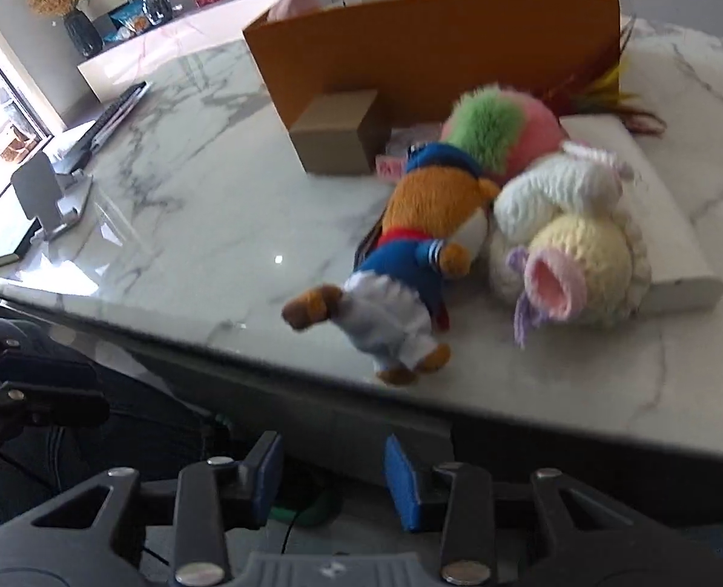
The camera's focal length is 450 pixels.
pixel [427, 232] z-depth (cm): 21.3
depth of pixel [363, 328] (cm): 19.8
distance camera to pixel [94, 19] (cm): 199.6
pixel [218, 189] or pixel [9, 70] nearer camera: pixel [218, 189]
